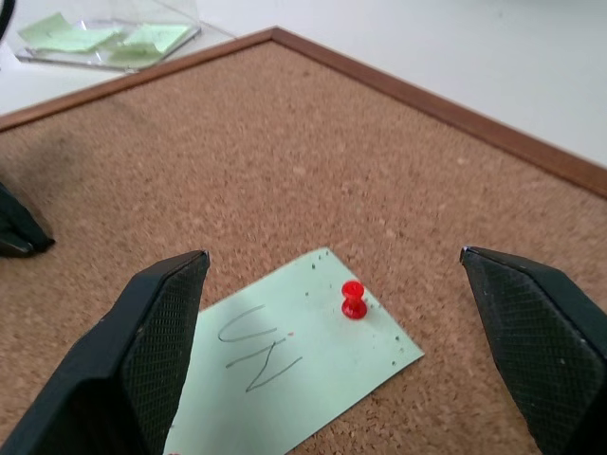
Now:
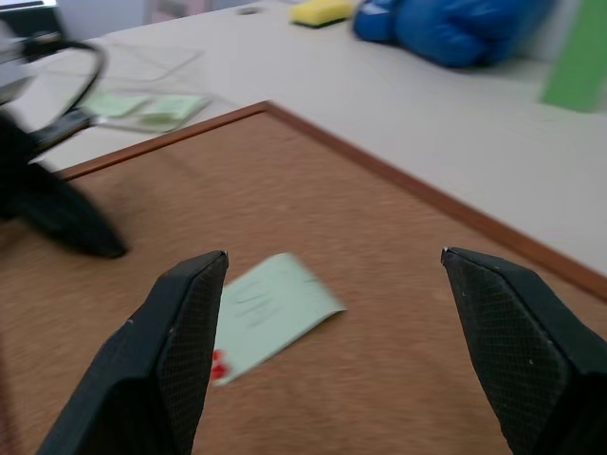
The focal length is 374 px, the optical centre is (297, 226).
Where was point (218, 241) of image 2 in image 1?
[200, 223]
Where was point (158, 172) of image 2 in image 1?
[122, 122]
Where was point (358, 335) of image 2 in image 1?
[445, 405]
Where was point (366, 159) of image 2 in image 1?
[420, 99]
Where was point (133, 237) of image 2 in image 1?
[70, 218]
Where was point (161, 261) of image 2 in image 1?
[108, 258]
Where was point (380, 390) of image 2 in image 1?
out of view
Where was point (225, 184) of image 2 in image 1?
[214, 136]
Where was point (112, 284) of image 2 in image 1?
[25, 299]
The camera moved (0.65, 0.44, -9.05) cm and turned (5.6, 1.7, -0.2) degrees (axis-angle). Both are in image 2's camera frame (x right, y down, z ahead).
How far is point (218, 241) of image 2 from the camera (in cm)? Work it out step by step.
In image 1: (200, 223)
Lens distortion: small
With the camera's turn undone = (200, 223) rotated by (-5.6, -1.7, 0.2) degrees = (188, 259)
Disparity in x = 188 - 218 = -30 px
Pixels from centre = 188 - 297 = -109 px
Depth = (focal length * move right - pixels from centre * move ahead) / disparity = (374 * 0.65 - (-109) * (-9.05)) / (-30) = (243.1 - 986.45) / (-30) = -743.35 / (-30) = 24.8 cm
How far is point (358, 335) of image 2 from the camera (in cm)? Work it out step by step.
In image 1: (445, 405)
Lens distortion: small
With the camera's turn undone = (445, 405) rotated by (-5.6, -1.7, 0.2) degrees = (439, 450)
Disparity in y = 450 - 335 = 115 px
Pixels from centre = 450 - 226 = 224 px
Depth = (focal length * move down - pixels from centre * move ahead) / disparity = (374 * 0.44 - 224 * (-9.05)) / 115 = (164.56 - (-2027.2)) / 115 = 2191.76 / 115 = 19.1 cm
